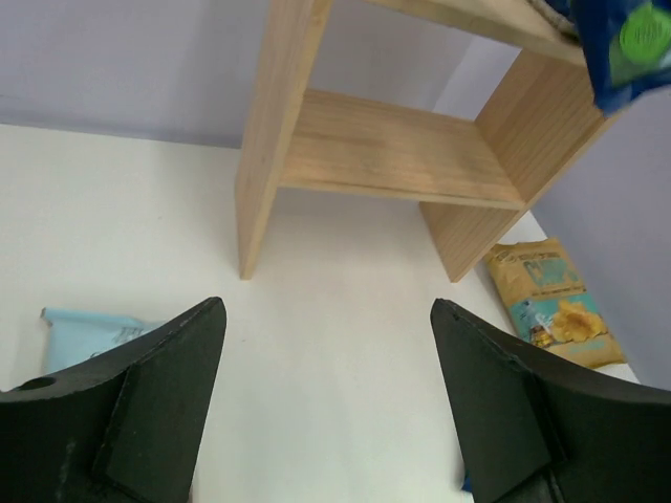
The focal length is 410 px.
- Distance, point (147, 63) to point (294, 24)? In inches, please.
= 14.8
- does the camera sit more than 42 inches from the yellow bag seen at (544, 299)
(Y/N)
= N
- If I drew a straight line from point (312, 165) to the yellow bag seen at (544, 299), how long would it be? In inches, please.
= 19.2
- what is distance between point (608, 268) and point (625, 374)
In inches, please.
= 9.4
